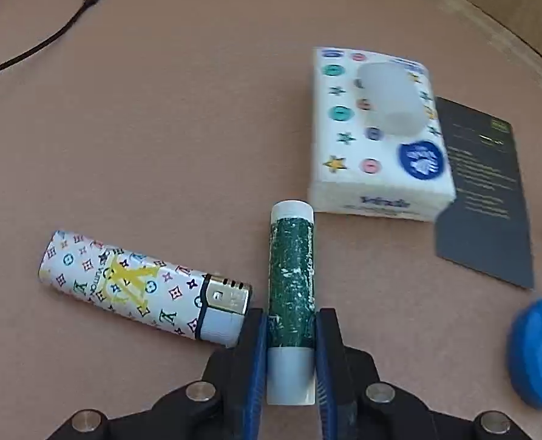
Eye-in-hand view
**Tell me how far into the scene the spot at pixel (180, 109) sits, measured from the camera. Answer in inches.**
6.8

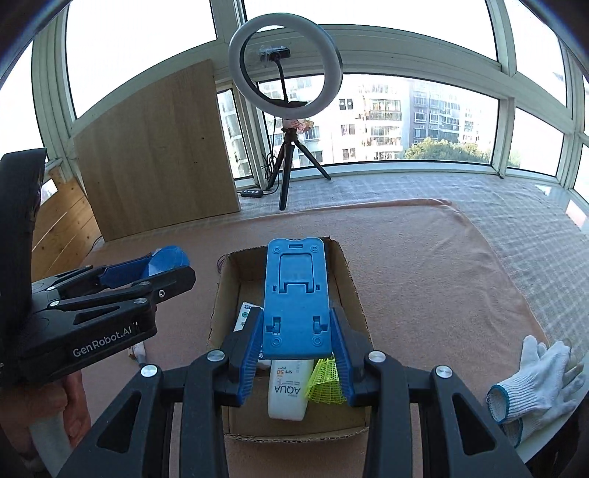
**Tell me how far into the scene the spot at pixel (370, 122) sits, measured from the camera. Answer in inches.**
22.6

